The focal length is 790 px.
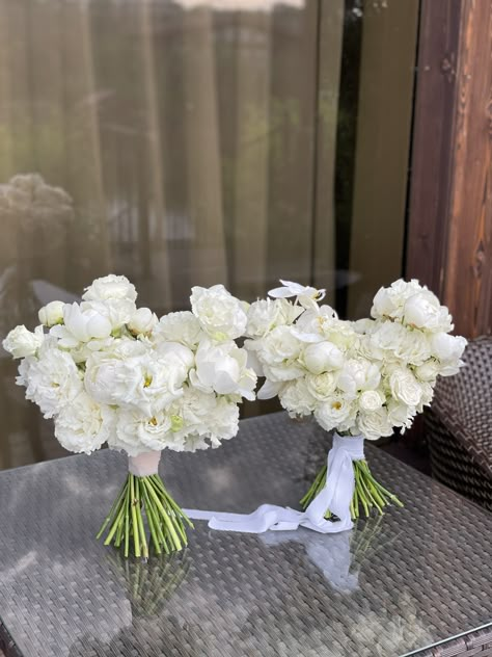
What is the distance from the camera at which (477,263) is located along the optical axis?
265 centimetres

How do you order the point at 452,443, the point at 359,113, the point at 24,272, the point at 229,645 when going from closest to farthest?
1. the point at 229,645
2. the point at 452,443
3. the point at 24,272
4. the point at 359,113

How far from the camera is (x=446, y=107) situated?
250 centimetres

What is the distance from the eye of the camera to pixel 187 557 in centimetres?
133

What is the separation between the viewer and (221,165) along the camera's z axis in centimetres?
249

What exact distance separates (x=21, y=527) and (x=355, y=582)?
1.99ft

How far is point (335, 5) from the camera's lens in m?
2.56

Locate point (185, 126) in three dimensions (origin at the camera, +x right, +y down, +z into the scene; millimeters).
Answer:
(-184, -613, 2400)

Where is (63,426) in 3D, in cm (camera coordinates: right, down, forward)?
(-27, 15, 118)

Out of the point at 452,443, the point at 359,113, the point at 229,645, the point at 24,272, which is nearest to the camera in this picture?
the point at 229,645

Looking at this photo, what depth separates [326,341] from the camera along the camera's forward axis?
1.28m

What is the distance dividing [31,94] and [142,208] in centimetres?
46

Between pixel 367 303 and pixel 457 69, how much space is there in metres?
0.87

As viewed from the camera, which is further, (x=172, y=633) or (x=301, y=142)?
(x=301, y=142)

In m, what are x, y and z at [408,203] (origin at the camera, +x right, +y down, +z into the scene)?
(0.56, -0.43, 2.72)

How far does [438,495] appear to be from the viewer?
1565 mm

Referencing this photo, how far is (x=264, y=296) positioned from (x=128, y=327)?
1443 mm

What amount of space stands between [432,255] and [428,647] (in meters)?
1.68

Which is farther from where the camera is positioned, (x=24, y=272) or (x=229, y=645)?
(x=24, y=272)

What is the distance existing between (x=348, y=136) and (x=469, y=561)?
1.72 metres

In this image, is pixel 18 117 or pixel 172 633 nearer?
pixel 172 633

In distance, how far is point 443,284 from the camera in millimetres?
2619

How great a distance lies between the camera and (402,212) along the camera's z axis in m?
2.75
